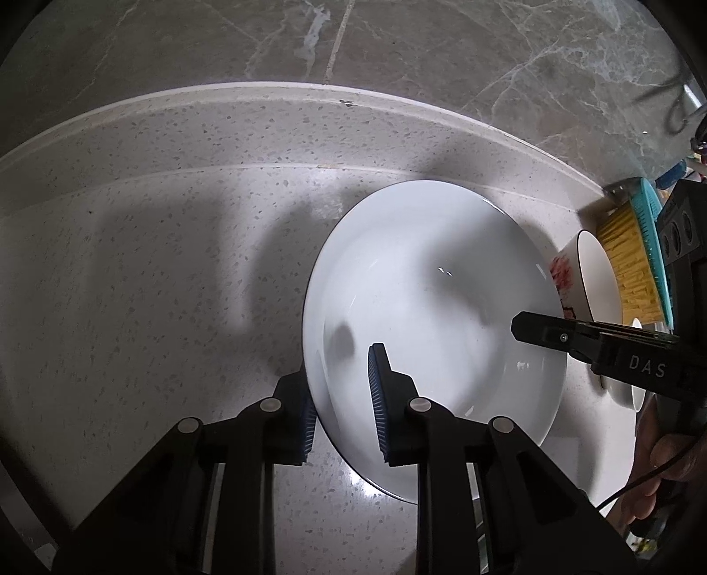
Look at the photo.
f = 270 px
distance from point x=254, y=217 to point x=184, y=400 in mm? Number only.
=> 133
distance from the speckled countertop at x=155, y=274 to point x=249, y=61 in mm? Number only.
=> 152
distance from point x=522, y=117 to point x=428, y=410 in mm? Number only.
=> 245
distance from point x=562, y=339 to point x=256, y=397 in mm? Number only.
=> 195
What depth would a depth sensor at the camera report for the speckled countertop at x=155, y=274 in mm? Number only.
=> 151
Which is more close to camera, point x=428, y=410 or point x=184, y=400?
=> point x=428, y=410
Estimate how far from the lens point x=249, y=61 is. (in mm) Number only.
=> 116
